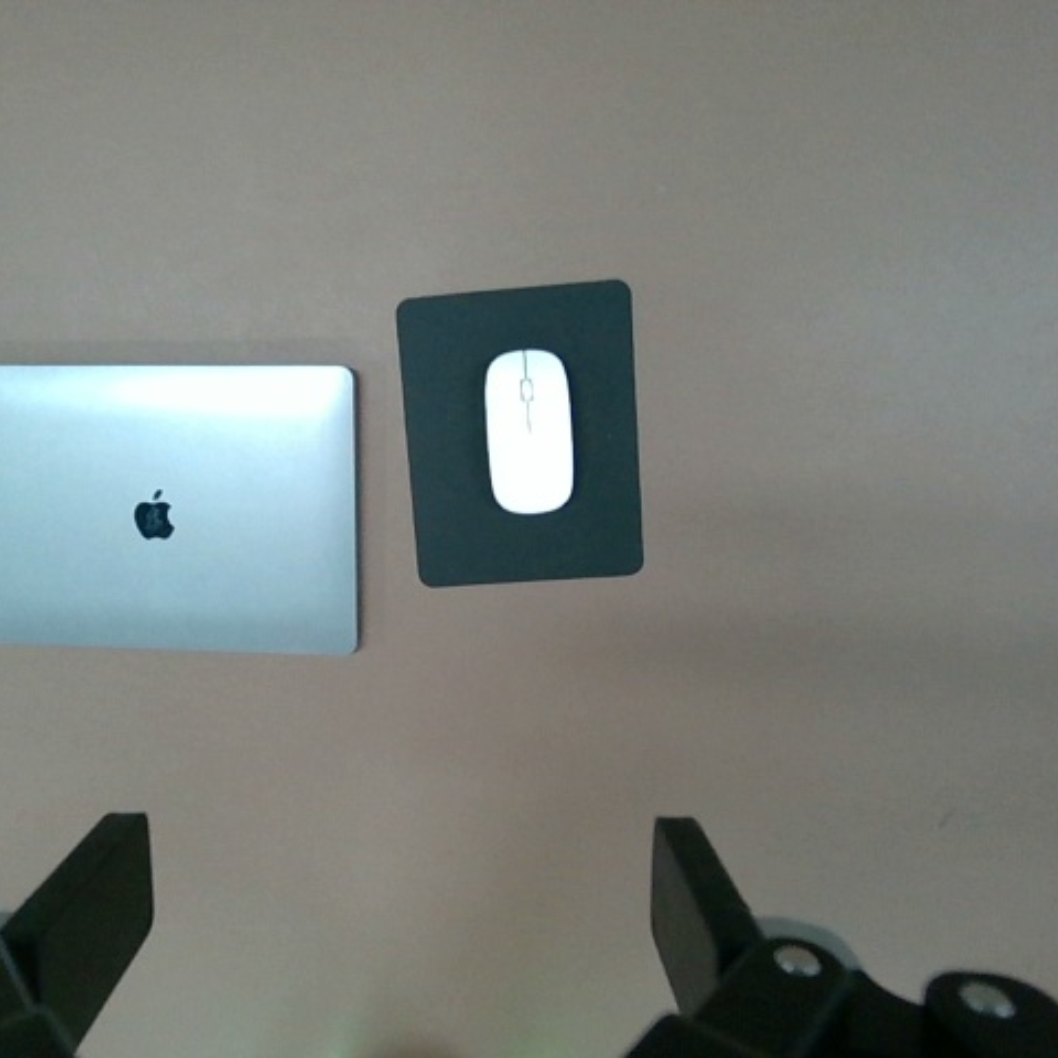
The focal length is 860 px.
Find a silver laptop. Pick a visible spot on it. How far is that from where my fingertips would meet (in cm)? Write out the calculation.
Where the fingertips would meet: at (400, 861), depth ~ 16.4 cm
Silver laptop: at (146, 505), depth ~ 63.4 cm
Forward = object depth - fingertip depth = 63.4 - 16.4 = 47.0 cm
Right of the fingertips ~ -21.8 cm
Down from the fingertips ~ -8.7 cm
Straight-line distance = sqrt(forward**2 + right**2 + down**2) = sqrt(47.0**2 + (-21.8)**2 + (-8.7)**2) = 52.5 cm
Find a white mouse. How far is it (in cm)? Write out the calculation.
Position in the image: (527, 386)
Opposite edges: (524, 351), (534, 512)
Size in the image = sqrt((534 - 524)**2 + (512 - 351)**2) = 161 px
Physical size ~ 11.2 cm
Distance = focal length * physical size / size in the image = 860 * 11.2 / 161 = 59.8 cm
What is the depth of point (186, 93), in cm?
58.9
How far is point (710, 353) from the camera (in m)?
0.59
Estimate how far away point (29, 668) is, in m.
0.67
